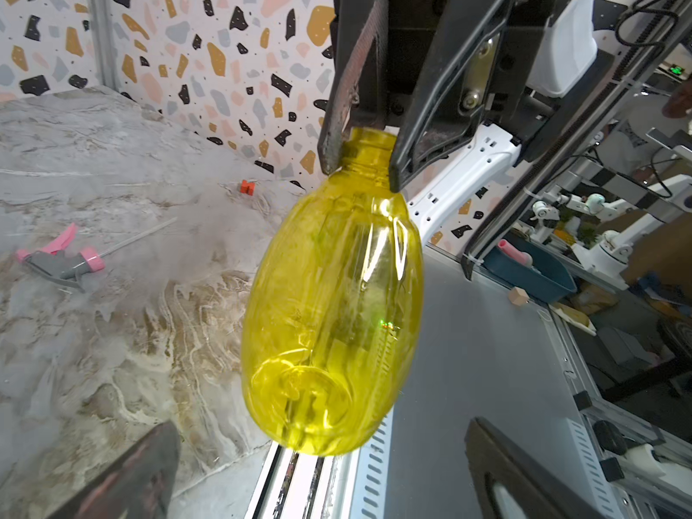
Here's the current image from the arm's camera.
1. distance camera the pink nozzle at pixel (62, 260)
34.0 cm
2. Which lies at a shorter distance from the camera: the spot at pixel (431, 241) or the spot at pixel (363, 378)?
the spot at pixel (363, 378)
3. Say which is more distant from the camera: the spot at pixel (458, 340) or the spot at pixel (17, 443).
the spot at pixel (458, 340)
